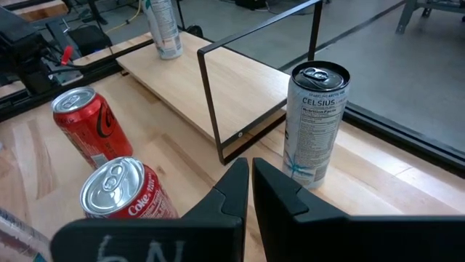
The slim can at (x=320, y=78) is the destination. Which way should the red cola can at (x=123, y=193) be pushed: left or right? -> Right
Which way in the image should the gripper move, vertically, to close in on the slim can at (x=320, y=78)? Reply with up or down. -> Up
In the image, to move the red cola can at (x=123, y=193) to the slim can at (x=320, y=78), is the direction down or up? -> Up
